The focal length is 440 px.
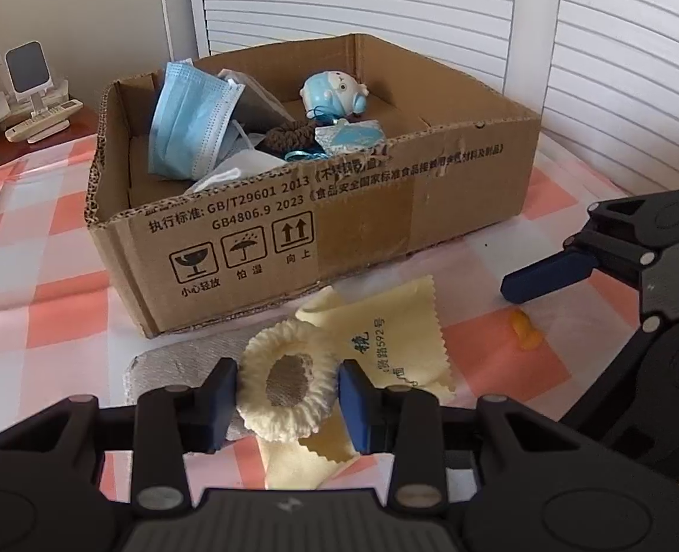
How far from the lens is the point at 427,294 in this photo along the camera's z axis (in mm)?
212

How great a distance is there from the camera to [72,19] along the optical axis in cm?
67.1

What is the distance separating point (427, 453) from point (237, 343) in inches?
5.04

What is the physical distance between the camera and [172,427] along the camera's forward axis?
80 mm

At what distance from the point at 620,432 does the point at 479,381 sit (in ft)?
0.33

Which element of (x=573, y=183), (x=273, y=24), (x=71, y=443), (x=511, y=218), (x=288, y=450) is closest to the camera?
(x=71, y=443)

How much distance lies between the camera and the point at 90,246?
0.880ft

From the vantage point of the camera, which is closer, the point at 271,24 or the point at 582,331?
the point at 582,331

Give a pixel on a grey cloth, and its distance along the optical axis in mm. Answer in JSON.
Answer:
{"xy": [170, 369], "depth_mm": 181}

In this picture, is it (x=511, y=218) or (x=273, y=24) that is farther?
(x=273, y=24)

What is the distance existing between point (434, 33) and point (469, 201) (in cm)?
37.9

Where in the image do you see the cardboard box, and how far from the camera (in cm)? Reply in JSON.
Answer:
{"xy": [353, 222], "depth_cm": 21.8}

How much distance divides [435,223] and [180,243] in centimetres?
14.1

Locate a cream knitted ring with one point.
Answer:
(284, 390)

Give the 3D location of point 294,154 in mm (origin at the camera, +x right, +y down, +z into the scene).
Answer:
(-27, -77, 270)

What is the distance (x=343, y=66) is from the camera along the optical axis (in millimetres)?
414

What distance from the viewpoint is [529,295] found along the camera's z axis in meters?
0.23

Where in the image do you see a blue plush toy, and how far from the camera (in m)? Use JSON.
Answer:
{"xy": [332, 95], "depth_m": 0.330}

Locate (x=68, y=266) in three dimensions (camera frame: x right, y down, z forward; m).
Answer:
(-0.179, -0.006, 0.253)

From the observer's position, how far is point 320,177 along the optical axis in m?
0.19

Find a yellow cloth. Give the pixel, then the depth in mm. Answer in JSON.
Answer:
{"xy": [382, 340], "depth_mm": 204}

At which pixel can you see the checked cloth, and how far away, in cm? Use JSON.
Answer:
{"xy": [17, 282], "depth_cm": 23.9}

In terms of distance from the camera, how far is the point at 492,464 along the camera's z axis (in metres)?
0.08
